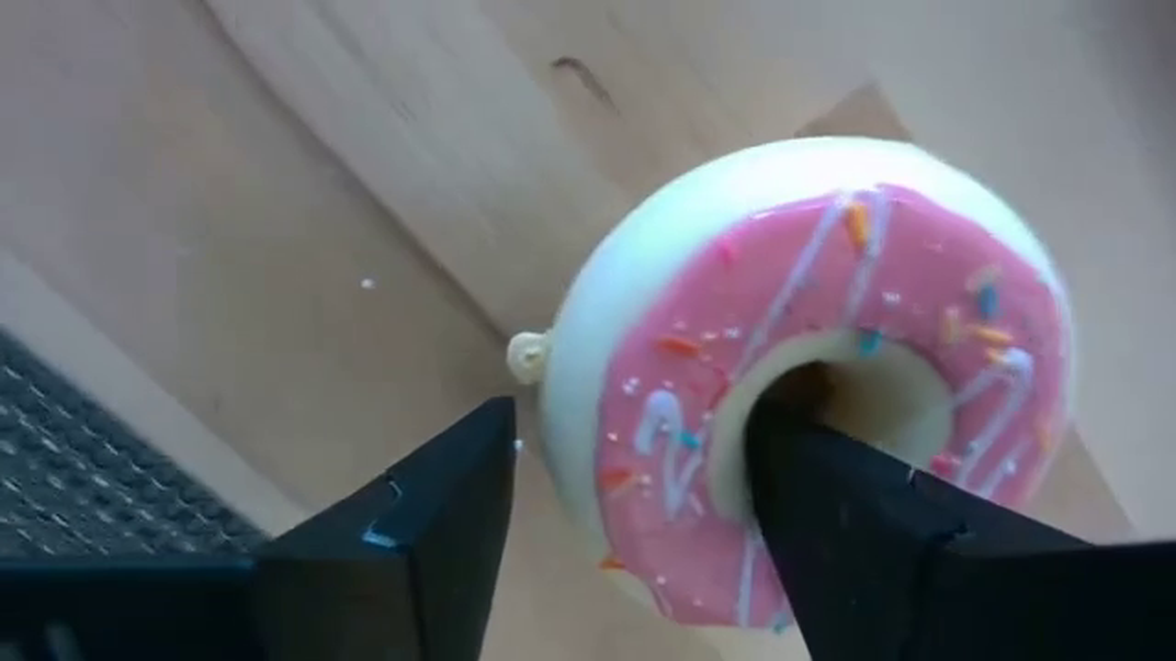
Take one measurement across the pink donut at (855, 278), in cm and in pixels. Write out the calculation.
Real size ~ 7.5 cm
Opposite edges: (564, 497), (1040, 250)
Size in pixels = sqrt((1040 - 564)**2 + (497 - 250)**2) = 536 px
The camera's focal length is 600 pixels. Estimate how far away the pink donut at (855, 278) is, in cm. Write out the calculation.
Distance = focal length * real size / size in pixels = 600 * 7.5 / 536 = 8.4 cm
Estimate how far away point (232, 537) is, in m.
0.121
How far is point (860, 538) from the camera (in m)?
0.071
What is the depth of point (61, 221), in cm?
10.1
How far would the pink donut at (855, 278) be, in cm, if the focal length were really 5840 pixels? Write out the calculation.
Distance = focal length * real size / size in pixels = 5840 * 7.5 / 536 = 81.7 cm
